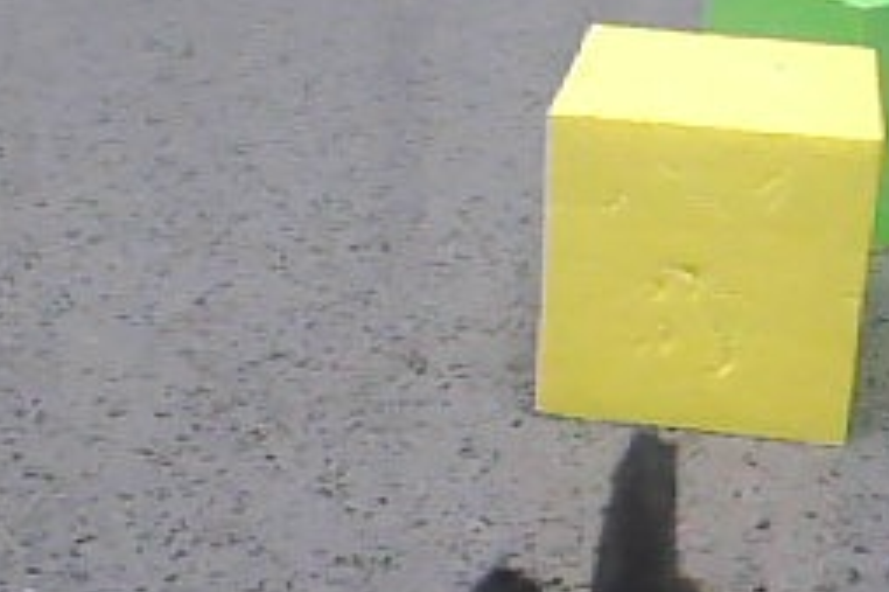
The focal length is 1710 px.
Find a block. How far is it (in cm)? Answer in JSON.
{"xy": [715, 159], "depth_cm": 30.7}
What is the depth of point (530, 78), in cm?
53.6
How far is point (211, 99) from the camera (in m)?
0.502
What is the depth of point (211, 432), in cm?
32.1
